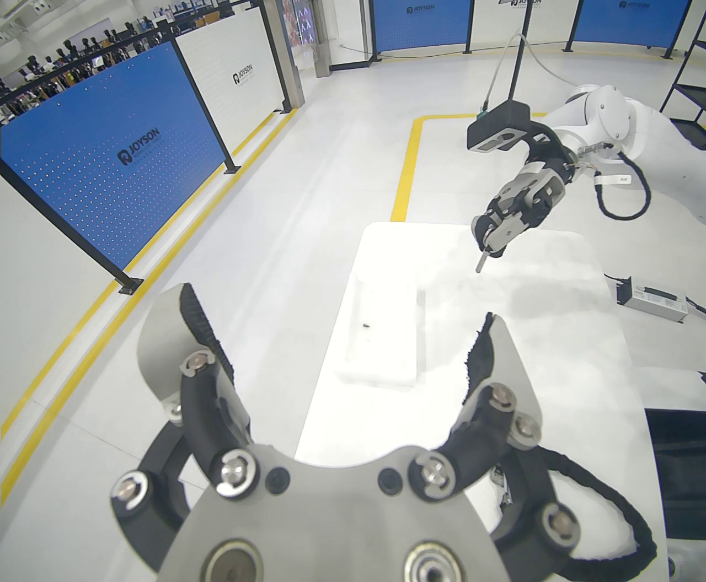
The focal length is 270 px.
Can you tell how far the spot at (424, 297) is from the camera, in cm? Estimated at 62.9 centimetres.
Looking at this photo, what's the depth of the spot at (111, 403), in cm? Estimated at 127.3 centimetres.
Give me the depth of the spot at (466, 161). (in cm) Somewhere near 204.3 centimetres.
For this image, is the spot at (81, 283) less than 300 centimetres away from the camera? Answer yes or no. Yes.
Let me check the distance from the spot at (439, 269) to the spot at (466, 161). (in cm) It's about 186.1 centimetres.
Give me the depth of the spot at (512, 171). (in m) It's about 1.877 metres away.
